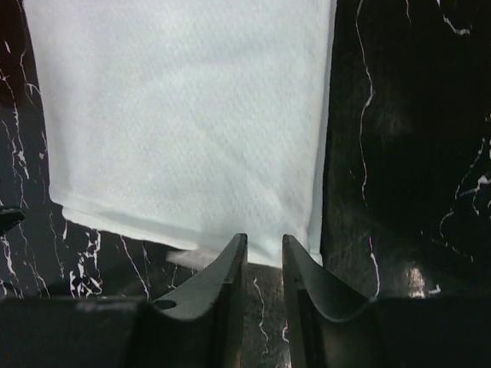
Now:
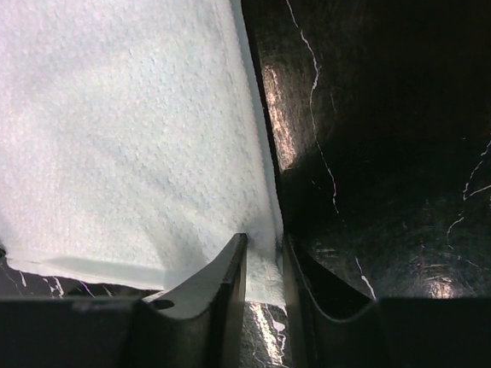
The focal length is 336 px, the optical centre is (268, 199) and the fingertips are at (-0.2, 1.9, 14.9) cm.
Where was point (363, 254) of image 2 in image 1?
[376, 234]
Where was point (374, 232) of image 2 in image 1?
[387, 217]
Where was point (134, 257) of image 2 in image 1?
[179, 216]
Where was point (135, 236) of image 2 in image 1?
[191, 196]
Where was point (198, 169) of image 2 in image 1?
[268, 149]
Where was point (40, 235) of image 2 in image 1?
[106, 187]
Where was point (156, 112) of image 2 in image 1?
[252, 104]
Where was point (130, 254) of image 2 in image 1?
[176, 213]
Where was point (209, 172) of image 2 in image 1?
[276, 152]
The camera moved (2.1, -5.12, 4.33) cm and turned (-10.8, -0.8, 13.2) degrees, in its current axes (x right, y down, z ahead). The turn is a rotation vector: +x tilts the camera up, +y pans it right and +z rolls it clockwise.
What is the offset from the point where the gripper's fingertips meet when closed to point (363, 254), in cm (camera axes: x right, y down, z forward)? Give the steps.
Match in image 1: (376, 234)
Lens distortion: small
Corrected for the turn = (376, 234) rotated by (10.8, 0.8, -13.2) degrees = (380, 145)
Shift in y = 145 - 254 = -109 px
Pixels from centre = 145 - 199 = -54 px
Depth = (focal length * move down - pixels from centre * move ahead) / shift = (336 * (-5.12) - (-54) * 4.33) / (-109) = (-1720.32 - (-233.82)) / (-109) = -1486.5 / (-109) = 13.6 cm
Right of the camera = (x - centre x) * depth / focal length = (363 - 268) * 13.6 / 336 = 3.8 cm
Down from the camera = (y - centre y) * depth / focal length = (254 - 199) * 13.6 / 336 = 2.2 cm
From the fingertips = (right, down, depth) - fingertips = (3.8, 2.2, 13.6) - (-0.2, 1.9, 14.9) = (4.0, 0.3, -1.3) cm
Between the fingers? maybe
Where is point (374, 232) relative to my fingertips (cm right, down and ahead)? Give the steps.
Match in image 1: (387, 217)
Lens distortion: small
Corrected for the turn = (387, 217) rotated by (10.8, 0.8, -13.2) degrees = (388, 125)
Shift in y = 125 - 232 = -107 px
Pixels from centre = 125 - 199 = -74 px
Depth = (focal length * move down - pixels from centre * move ahead) / shift = (336 * (-5.12) - (-74) * 4.33) / (-107) = (-1720.32 - (-320.42)) / (-107) = -1399.9 / (-107) = 13.1 cm
Right of the camera = (x - centre x) * depth / focal length = (374 - 268) * 13.1 / 336 = 4.1 cm
Down from the camera = (y - centre y) * depth / focal length = (232 - 199) * 13.1 / 336 = 1.3 cm
From the fingertips = (right, down, depth) - fingertips = (4.1, 1.3, 13.1) - (-0.2, 1.9, 14.9) = (4.3, -0.6, -1.8) cm
Between the fingers? maybe
